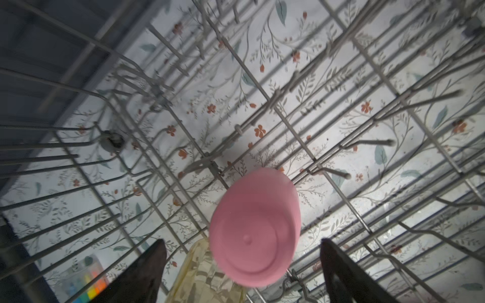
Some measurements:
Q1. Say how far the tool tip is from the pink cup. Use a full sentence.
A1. Distance from the claw tips to the pink cup is estimated at 2.2 cm.

